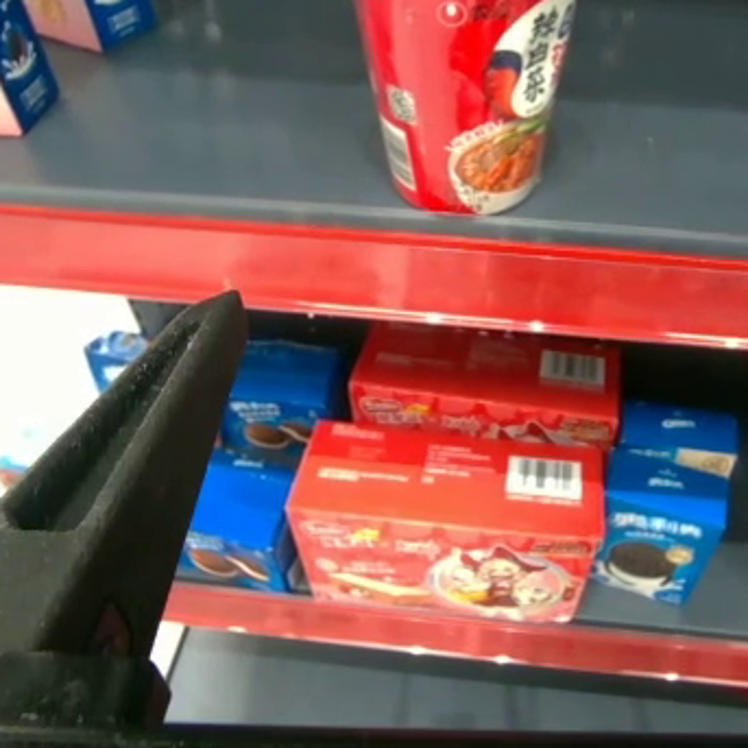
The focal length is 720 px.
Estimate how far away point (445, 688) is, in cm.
89.8
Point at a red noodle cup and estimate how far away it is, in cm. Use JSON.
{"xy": [467, 20], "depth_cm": 26.0}
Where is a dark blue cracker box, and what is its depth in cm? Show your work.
Location: (238, 548)
Edge pixels: (233, 586), (262, 467)
Size in pixels = √((262 − 233)² + (586 − 467)²) = 122 px
Physical size ≈ 11.1 cm
Distance = focal length × physical size / size in pixels = 720 × 11.1 / 122 = 65.5 cm
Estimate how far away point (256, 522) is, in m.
0.605
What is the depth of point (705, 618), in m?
0.646
